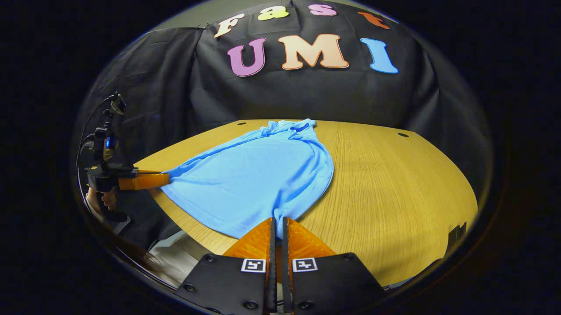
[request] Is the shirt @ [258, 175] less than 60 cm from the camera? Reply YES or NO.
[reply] YES
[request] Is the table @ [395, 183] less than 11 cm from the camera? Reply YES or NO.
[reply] NO
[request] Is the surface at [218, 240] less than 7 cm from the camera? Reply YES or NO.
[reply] NO
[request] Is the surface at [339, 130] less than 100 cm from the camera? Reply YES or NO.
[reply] YES
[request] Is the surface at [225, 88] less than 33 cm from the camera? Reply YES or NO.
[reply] NO
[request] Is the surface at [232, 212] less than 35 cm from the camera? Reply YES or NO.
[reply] YES
